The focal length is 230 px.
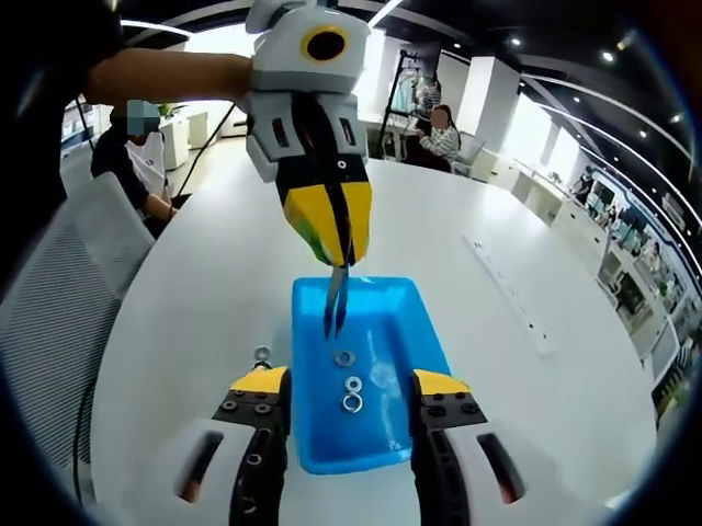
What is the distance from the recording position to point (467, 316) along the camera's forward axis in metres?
0.280

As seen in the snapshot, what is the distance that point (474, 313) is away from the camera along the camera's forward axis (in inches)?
11.20

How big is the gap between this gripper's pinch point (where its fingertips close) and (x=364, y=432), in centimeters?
8.6

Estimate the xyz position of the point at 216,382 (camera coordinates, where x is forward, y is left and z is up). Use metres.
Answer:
(0.167, 0.125, -0.106)

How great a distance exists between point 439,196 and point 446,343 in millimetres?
455

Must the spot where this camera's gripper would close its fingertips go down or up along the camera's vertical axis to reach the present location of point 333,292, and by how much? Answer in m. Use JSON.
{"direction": "up", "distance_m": 0.047}

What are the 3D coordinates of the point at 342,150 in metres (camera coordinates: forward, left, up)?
(0.133, 0.006, 0.074)

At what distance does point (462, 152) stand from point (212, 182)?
7.480 ft

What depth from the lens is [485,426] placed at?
0.053m

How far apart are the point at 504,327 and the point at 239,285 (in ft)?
1.178

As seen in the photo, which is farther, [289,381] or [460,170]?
[460,170]

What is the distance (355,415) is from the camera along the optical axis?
17.1cm

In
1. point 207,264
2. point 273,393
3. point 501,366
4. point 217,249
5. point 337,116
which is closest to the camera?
point 273,393

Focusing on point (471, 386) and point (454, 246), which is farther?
point (454, 246)

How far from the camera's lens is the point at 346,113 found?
140 mm

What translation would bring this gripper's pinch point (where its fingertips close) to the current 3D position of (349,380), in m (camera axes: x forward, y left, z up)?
(0.067, 0.007, -0.041)

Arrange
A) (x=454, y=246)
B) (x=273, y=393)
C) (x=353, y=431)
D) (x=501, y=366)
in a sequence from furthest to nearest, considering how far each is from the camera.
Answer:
(x=454, y=246), (x=501, y=366), (x=353, y=431), (x=273, y=393)

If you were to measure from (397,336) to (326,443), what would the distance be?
0.132 m

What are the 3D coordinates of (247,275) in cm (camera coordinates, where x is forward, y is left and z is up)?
(27.1, 13.2, -1.0)

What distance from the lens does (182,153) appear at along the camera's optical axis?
7.789 ft

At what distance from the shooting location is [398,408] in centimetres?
18.1

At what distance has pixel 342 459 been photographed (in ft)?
0.456

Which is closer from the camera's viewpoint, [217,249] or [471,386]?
[471,386]

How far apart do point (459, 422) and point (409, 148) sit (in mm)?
2476

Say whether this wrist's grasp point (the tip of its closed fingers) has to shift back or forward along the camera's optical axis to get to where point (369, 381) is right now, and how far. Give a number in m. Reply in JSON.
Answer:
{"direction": "forward", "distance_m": 0.072}

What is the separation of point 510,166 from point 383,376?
3.299 m

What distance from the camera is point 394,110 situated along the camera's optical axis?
1501mm
